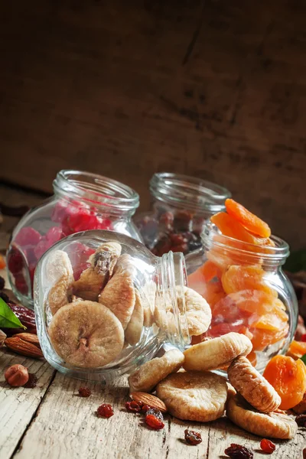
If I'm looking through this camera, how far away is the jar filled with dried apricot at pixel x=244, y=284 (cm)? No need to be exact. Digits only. 58
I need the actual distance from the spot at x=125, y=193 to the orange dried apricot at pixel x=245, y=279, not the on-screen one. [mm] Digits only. 123
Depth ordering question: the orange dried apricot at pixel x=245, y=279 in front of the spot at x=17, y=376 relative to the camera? no
